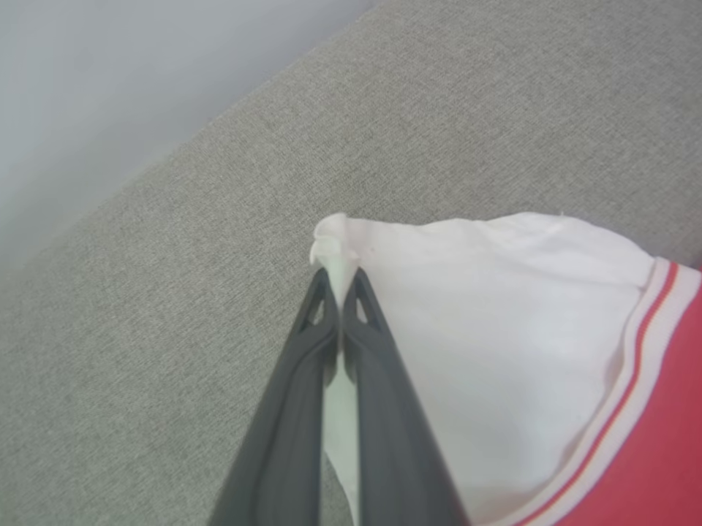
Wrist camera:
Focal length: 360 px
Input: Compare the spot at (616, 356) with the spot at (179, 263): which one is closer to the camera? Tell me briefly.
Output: The spot at (616, 356), it seems.
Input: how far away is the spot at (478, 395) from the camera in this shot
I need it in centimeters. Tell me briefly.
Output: Roughly 14.5 cm from the viewpoint.
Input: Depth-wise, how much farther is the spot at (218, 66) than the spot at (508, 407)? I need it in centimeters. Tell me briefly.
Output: Roughly 19.5 cm farther from the camera.
